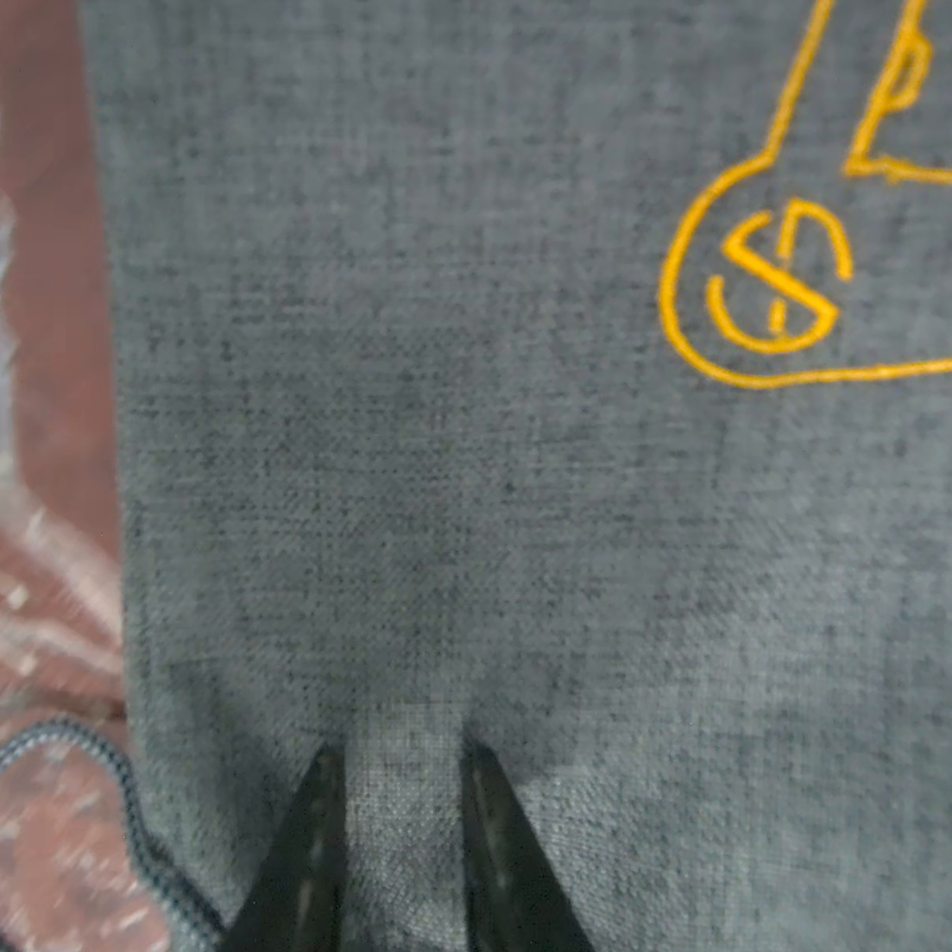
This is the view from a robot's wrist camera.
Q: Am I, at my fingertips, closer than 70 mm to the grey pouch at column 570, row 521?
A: Yes.
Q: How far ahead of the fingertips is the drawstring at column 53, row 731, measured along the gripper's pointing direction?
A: 8 mm or so.
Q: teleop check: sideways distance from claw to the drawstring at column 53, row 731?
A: My estimate is 62 mm left.
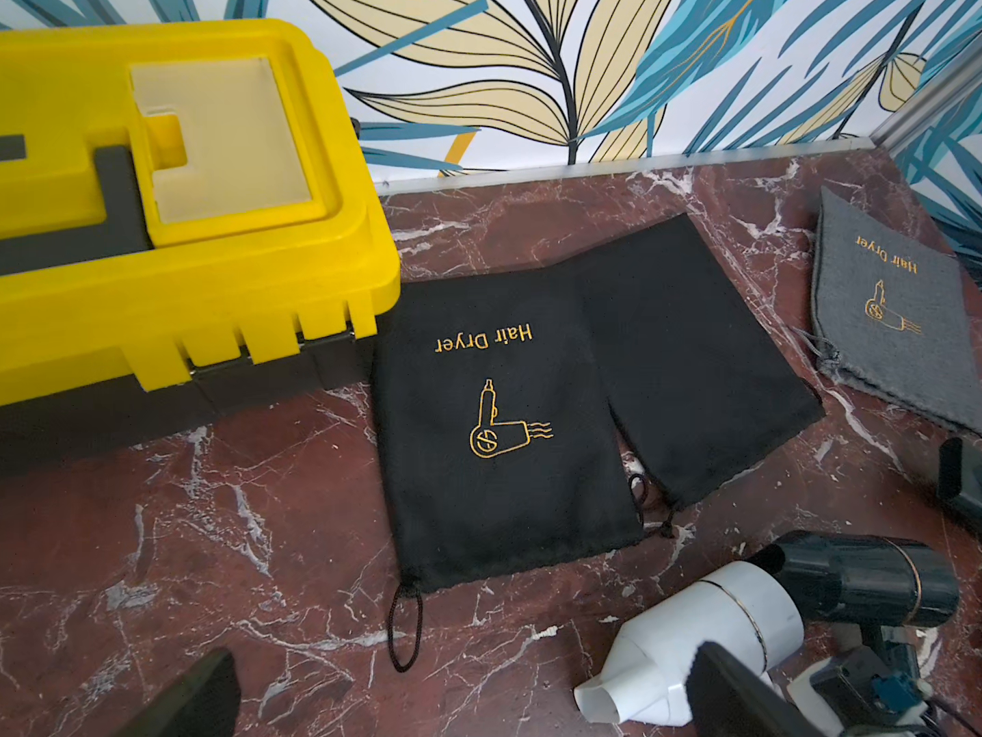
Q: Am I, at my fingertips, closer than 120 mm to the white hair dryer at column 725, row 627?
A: No.
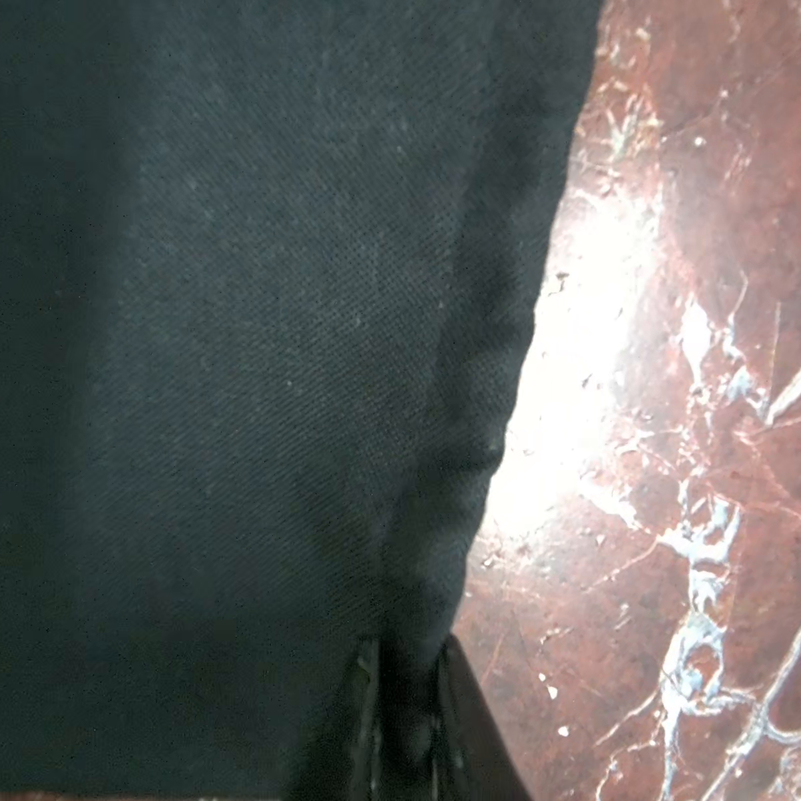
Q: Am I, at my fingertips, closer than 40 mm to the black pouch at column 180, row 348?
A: No.
